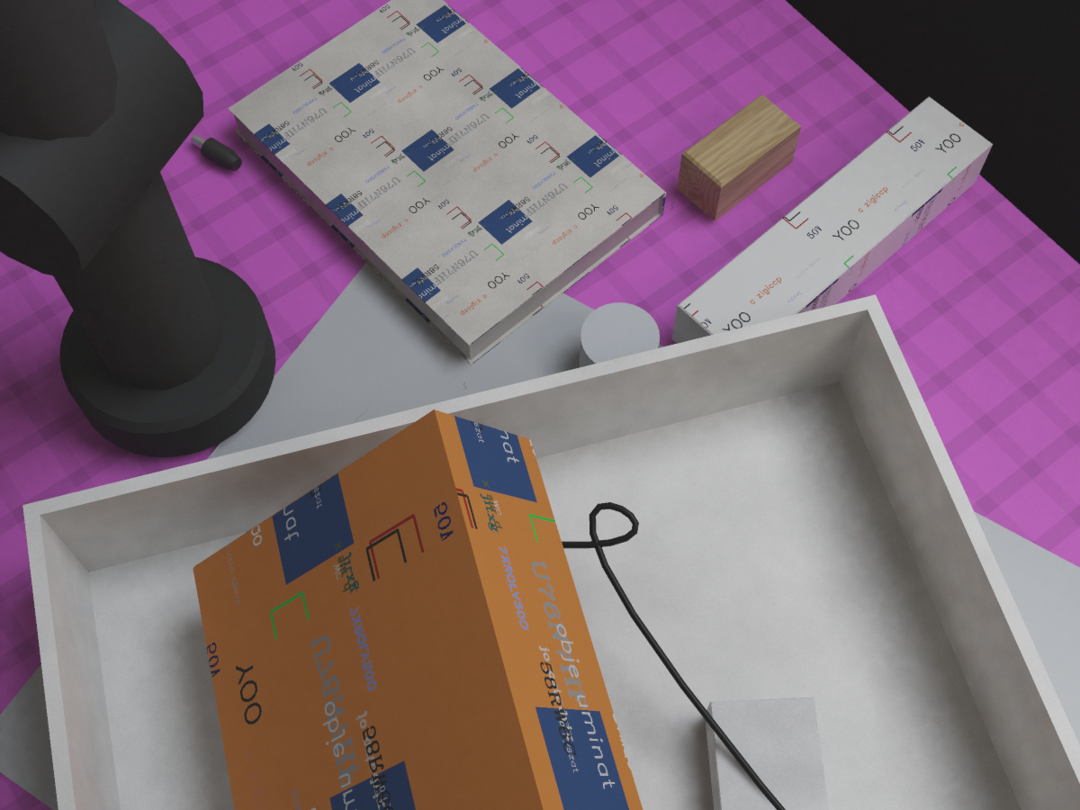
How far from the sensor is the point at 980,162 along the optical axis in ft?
2.476

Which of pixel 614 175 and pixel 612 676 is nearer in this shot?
pixel 612 676

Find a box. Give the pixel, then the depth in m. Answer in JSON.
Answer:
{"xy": [842, 227], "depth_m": 0.722}

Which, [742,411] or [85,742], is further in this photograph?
[742,411]

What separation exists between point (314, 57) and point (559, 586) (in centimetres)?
38.3

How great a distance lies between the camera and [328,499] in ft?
1.897

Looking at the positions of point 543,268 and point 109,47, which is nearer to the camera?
point 109,47

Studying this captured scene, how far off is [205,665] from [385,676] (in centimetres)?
15.0

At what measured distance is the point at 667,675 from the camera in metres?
0.648

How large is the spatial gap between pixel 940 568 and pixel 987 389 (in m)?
0.122

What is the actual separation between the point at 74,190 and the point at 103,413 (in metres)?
0.186

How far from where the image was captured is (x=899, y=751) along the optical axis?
0.631 m

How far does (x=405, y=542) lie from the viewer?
0.547 metres

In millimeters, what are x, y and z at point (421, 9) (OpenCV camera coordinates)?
(-69, -230, 810)

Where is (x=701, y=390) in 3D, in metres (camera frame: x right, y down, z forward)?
(0.079, -0.007, 0.682)

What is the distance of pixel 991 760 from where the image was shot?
62.9 centimetres

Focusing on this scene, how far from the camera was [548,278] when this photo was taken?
0.726 m

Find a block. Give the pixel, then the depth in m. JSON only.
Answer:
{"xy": [738, 157], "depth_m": 0.746}

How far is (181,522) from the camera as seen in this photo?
25.71 inches
